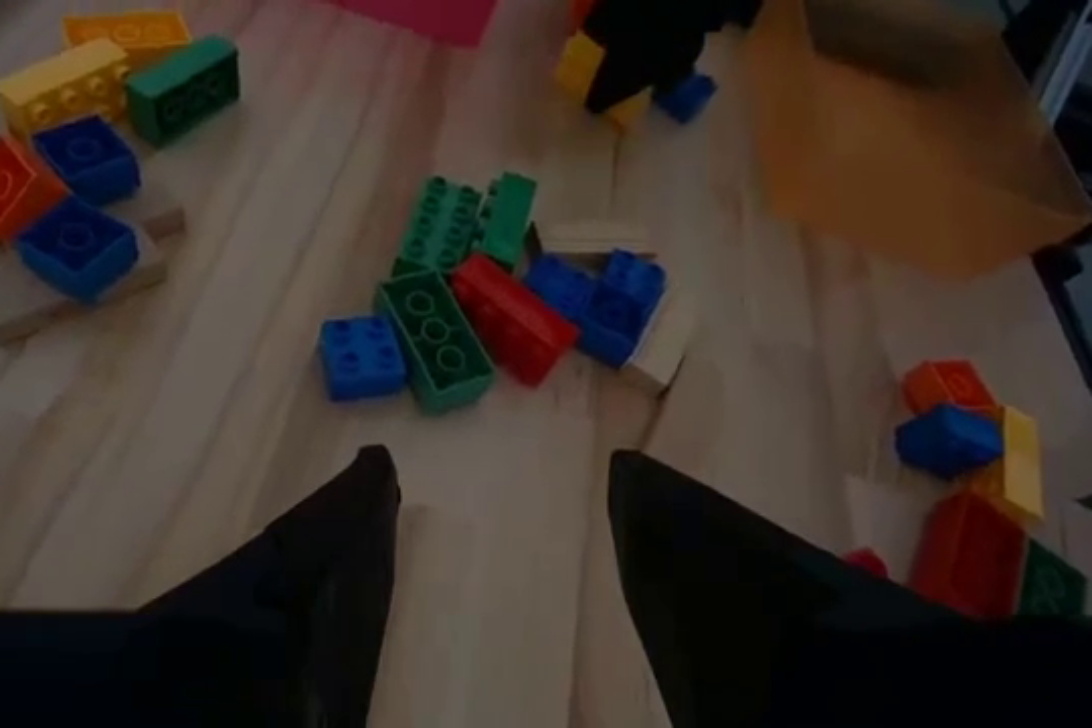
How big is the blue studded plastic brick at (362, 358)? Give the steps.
Actual size ~ 3.6 cm
Edges: (357, 318), (368, 396)
Size in pixels = sqrt((368 - 357)**2 + (396 - 318)**2) = 79 px
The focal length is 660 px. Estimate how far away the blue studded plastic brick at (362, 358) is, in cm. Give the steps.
Depth = focal length * actual size / size in pixels = 660 * 3.6 / 79 = 30.1 cm
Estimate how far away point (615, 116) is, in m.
0.458
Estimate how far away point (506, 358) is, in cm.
31.7
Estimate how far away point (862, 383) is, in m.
0.379
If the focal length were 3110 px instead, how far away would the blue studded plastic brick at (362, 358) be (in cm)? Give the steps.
Depth = focal length * actual size / size in pixels = 3110 * 3.6 / 79 = 141.7 cm
